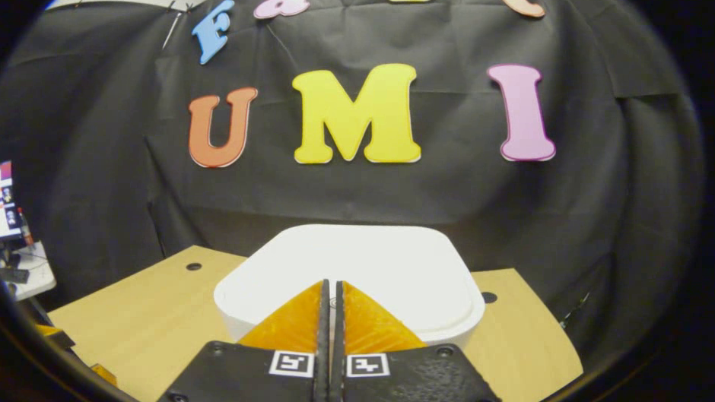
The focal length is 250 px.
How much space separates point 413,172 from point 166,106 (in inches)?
38.52

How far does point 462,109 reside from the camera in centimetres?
55.5

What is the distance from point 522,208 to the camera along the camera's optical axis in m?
0.572

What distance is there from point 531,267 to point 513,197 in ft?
0.958

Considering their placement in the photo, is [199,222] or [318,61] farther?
[199,222]

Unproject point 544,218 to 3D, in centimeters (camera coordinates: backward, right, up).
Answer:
(-56.0, 55.7, -7.1)

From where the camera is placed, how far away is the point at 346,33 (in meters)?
0.566

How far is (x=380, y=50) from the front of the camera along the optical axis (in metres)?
0.562

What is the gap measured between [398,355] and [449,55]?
29.09 inches

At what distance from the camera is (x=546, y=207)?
1.805ft

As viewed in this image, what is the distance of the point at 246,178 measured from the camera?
69.6 centimetres

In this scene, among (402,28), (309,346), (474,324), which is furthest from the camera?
(402,28)

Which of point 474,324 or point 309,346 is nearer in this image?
point 309,346

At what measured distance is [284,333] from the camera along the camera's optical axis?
0.296ft

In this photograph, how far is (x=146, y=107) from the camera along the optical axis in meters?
0.650

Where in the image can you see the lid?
(375, 261)

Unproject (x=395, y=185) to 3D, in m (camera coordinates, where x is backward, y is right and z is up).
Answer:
(-0.626, 0.099, 0.044)

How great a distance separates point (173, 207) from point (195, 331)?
2.155ft
